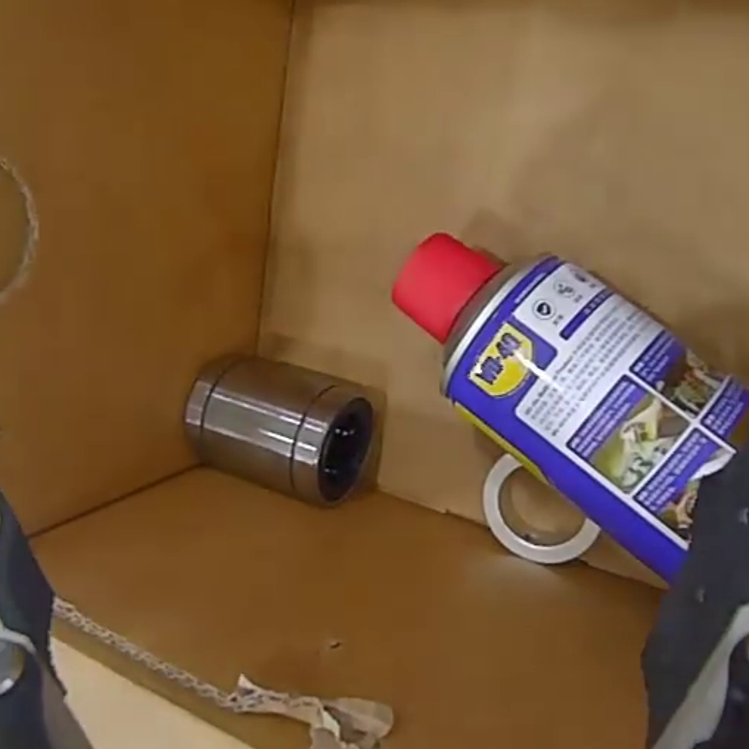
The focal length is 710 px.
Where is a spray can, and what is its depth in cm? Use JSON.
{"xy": [563, 370], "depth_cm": 21.4}
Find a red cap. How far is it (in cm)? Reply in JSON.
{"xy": [446, 273], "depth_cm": 24.1}
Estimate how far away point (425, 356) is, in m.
0.302
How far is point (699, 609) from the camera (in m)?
0.092
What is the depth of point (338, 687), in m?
0.209
